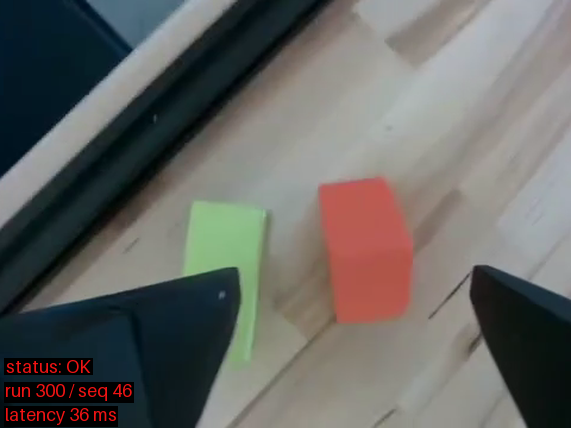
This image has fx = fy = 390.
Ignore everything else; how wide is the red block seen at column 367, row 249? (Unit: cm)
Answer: roughly 3.1 cm
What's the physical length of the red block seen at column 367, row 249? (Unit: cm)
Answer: I'd say 5.7 cm.
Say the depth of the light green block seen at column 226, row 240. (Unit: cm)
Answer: The depth is 14.6 cm.
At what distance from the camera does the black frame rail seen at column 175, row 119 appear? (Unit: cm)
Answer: I'd say 14.9 cm.
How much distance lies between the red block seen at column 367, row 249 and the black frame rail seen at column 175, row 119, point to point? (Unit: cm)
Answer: Roughly 8.9 cm.
